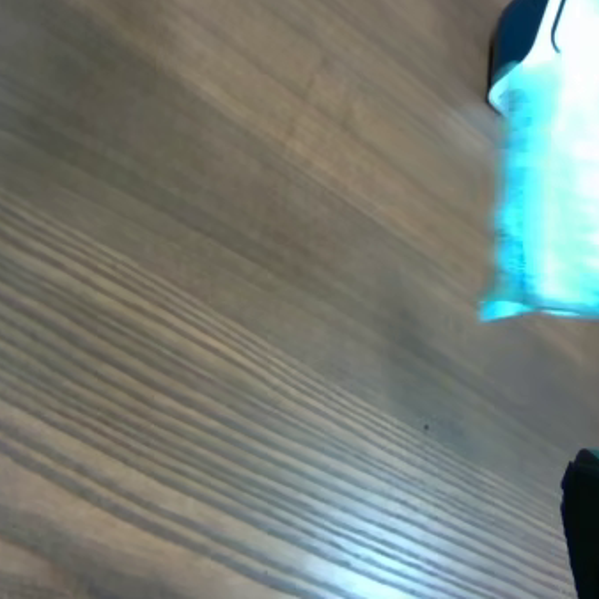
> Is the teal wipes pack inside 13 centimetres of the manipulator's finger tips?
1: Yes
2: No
2
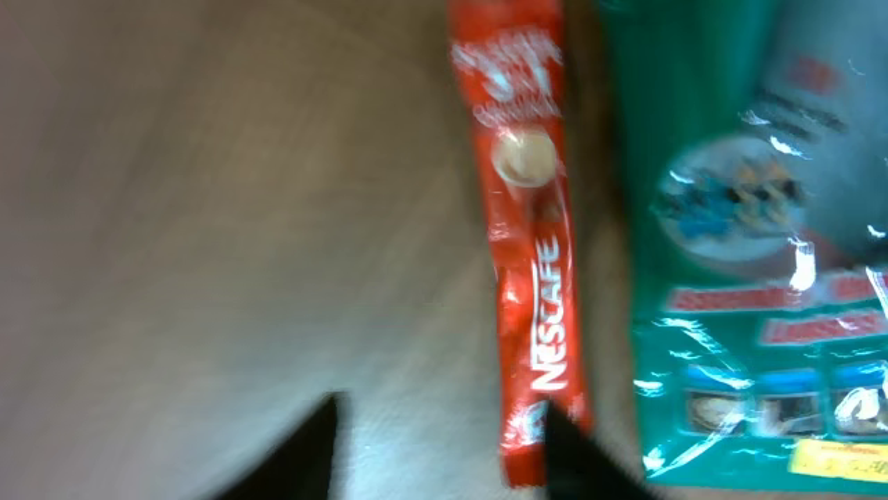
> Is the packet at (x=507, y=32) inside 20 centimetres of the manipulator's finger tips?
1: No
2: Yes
2
